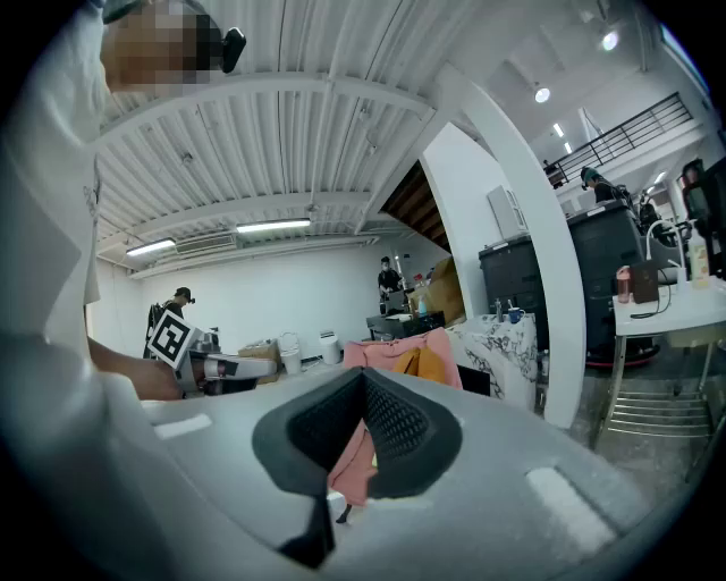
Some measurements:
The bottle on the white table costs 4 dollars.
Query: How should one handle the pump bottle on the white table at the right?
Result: Keep it upright and grip its body gently.
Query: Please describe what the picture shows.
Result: A fisheye view past a gripper's dark textured fingers shows several people working in a bright indoor space, with a pink item ahead and a white table holding bottles on the right.
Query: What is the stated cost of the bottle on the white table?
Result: The stated cost of the bottle is 4 dollars.
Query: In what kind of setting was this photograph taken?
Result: It was taken indoors, in a large white room with a ribbed ceiling and exposed beams.
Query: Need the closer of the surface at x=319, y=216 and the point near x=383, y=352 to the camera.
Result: the point near x=383, y=352
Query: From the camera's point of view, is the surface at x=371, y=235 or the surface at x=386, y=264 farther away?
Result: the surface at x=371, y=235
